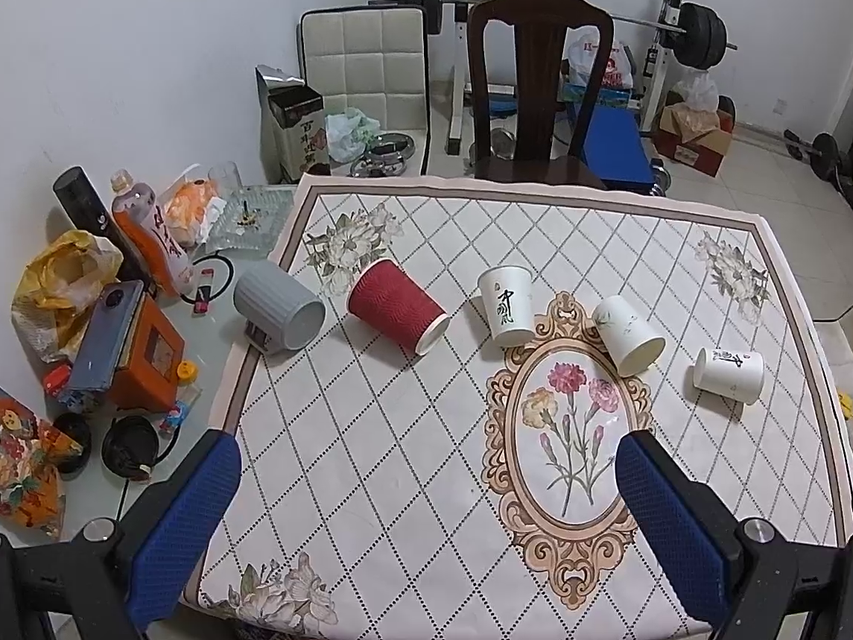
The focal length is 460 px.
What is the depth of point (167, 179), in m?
0.763
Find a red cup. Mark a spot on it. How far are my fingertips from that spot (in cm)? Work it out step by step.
Where the fingertips would meet: at (423, 417), depth ~ 13.1 cm
Red cup: at (386, 296), depth ~ 54.7 cm
Ahead = object depth - fingertip depth = 54.7 - 13.1 = 41.6 cm
Right of the fingertips ~ -4.6 cm
Down from the fingertips ~ -3.7 cm
Total distance = sqrt(ahead**2 + right**2 + down**2) = sqrt(41.6**2 + (-4.6)**2 + (-3.7)**2) = 42.0 cm
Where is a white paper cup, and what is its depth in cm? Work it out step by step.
Pixel: (506, 289)
Edge pixels: (501, 266), (520, 344)
Apparent size = sqrt((520 - 501)**2 + (344 - 266)**2) = 80 px
Physical size ~ 10.1 cm
Distance = focal length * physical size / apparent size = 460 * 10.1 / 80 = 58.1 cm
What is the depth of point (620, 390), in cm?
53.7
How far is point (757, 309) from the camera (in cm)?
60.3
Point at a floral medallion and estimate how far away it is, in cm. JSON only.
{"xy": [560, 407], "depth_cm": 52.9}
